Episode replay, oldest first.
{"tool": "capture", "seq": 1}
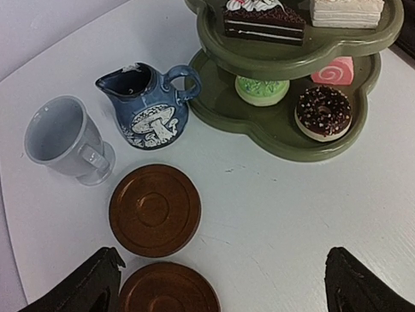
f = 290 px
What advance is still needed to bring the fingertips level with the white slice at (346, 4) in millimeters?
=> The gripper's remaining advance to be level with the white slice at (346, 4) is 183 mm.
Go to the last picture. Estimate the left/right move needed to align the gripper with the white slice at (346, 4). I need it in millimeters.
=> The left/right gap between the gripper fingers and the white slice at (346, 4) measures 104 mm to the right.
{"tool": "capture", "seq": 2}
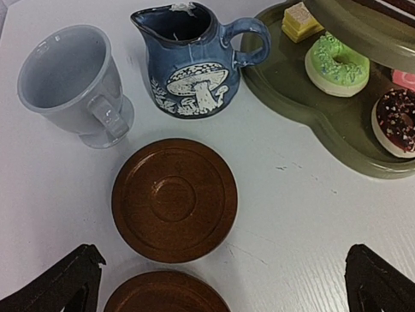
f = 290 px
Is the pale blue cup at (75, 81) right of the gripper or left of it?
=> To bring the tool in line with the pale blue cup at (75, 81), nudge it left.
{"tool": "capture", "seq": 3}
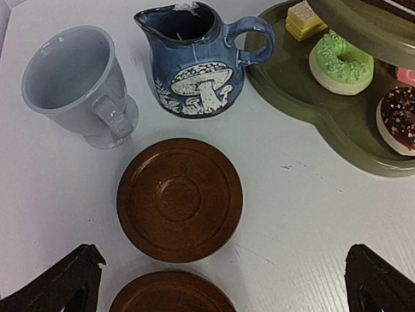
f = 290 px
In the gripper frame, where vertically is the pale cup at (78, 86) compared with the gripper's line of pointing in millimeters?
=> In the tool frame, the up-or-down offset from the tool line to the pale cup at (78, 86) is 8 mm up.
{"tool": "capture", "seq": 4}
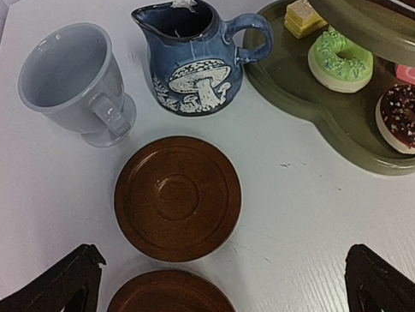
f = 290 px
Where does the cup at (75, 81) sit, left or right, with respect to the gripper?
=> Aligning the TCP with the cup at (75, 81) requires a shift to the left.
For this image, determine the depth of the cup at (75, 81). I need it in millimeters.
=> The cup at (75, 81) is at a depth of 240 mm.
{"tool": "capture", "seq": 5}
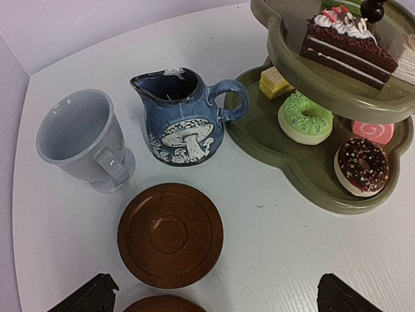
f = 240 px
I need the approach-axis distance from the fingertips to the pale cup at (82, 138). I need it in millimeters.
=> The along-axis distance from the fingertips to the pale cup at (82, 138) works out to 164 mm.
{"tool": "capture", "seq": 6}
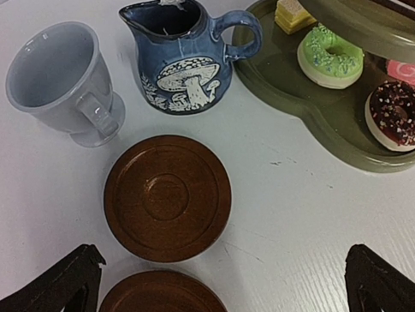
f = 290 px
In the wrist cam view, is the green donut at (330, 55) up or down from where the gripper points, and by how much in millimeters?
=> Measured in the wrist cam image, the green donut at (330, 55)'s vertical distance from the end effector's aim line is 27 mm up.
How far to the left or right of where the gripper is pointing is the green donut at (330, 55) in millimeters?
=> The lateral shift required before the jaws line up with the green donut at (330, 55) is 98 mm to the right.
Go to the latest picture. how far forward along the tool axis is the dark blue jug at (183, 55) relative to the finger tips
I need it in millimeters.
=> The axial distance from the jaws to the dark blue jug at (183, 55) is 161 mm.
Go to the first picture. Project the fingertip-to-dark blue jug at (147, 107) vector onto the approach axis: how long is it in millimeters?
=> Along the gripper's pointing direction, the dark blue jug at (147, 107) lies ahead of the fingertips by 225 mm.
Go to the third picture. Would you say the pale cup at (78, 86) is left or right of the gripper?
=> The pale cup at (78, 86) is positioned to the gripper's left.
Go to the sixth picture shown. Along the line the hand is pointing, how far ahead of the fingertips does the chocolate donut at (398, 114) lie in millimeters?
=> The approach depth from the fingertips to the chocolate donut at (398, 114) is about 146 mm.
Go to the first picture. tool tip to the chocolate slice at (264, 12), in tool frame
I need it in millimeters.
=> In the end effector's own frame, reaching the chocolate slice at (264, 12) takes a move of 32 mm to the right, 66 mm up and 183 mm forward.
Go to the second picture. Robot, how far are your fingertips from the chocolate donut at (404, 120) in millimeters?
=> The distance from the fingertips to the chocolate donut at (404, 120) is 222 mm.
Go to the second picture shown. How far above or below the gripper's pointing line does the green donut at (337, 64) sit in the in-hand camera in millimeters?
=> Relative to where the jaws point in the wrist view, the green donut at (337, 64) is 19 mm up.
